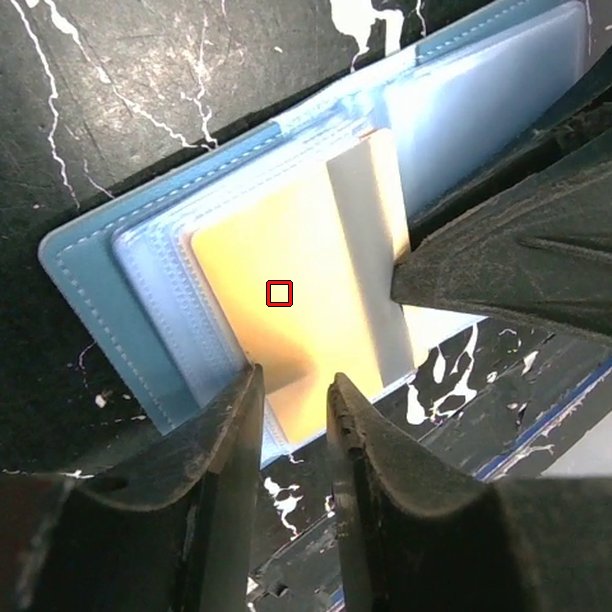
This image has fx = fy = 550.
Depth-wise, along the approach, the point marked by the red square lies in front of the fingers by 0.9 cm.
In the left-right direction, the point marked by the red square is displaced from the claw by 0.3 cm left.
